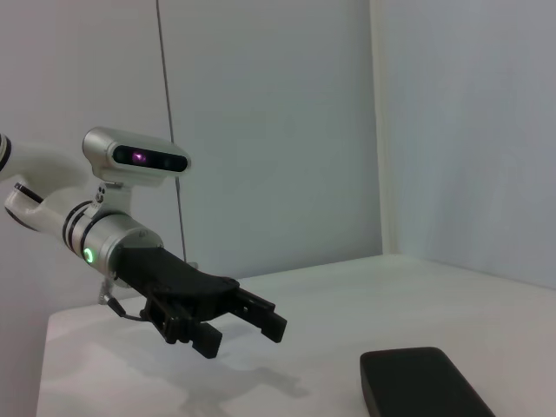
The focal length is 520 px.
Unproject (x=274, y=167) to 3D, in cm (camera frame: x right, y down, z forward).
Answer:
(-1.5, -6.5, 80.4)

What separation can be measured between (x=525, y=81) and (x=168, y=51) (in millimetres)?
449

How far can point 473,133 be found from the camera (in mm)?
709

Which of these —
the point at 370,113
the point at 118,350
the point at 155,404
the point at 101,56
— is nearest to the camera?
the point at 155,404

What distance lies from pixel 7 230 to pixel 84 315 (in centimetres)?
14.2

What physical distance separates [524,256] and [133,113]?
0.542 metres

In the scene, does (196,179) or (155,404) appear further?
(196,179)

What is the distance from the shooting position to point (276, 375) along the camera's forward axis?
462 millimetres

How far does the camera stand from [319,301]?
668 mm

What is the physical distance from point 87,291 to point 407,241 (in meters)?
0.505

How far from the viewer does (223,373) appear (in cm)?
47.2

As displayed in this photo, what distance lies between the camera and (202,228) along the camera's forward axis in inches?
30.18

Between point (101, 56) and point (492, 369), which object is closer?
point (492, 369)

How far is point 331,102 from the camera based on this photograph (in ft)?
2.728

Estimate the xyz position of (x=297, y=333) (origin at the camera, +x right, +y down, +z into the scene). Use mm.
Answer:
(14, 131, 560)

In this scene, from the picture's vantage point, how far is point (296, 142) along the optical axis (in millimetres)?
815

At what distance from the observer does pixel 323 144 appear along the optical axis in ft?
2.746

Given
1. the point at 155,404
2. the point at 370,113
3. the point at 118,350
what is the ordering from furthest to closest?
the point at 370,113 > the point at 118,350 > the point at 155,404

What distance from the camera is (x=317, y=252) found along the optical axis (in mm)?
864

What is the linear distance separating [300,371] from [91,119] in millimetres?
425

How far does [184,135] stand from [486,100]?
40.4 centimetres

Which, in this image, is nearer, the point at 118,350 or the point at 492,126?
the point at 118,350

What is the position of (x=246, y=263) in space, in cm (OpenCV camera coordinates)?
(-5.8, 8.3, 80.6)
